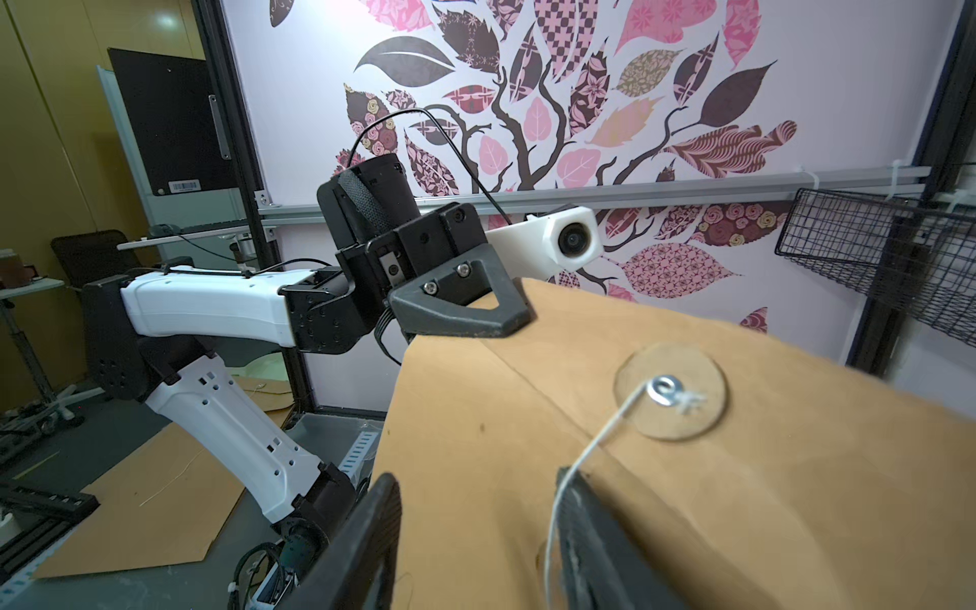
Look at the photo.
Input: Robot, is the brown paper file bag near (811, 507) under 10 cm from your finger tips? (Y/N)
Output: Y.
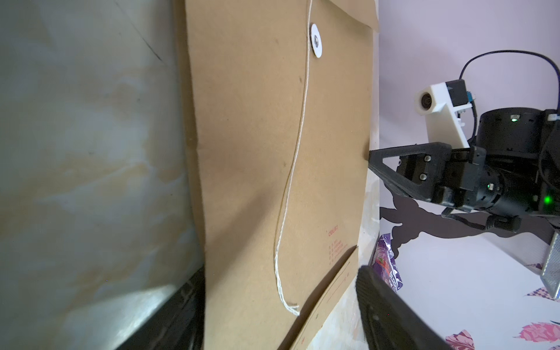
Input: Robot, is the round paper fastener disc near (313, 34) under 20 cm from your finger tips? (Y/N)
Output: Y.
